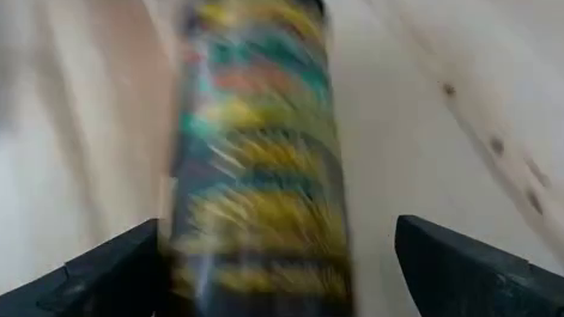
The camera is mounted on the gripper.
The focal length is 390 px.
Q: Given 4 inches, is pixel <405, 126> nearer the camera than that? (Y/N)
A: N.
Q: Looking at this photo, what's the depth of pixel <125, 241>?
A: 3.4 inches.
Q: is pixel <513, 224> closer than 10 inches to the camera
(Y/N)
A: Y.
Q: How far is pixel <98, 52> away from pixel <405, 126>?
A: 5.4 inches.
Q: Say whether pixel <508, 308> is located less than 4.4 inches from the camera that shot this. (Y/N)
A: Y.
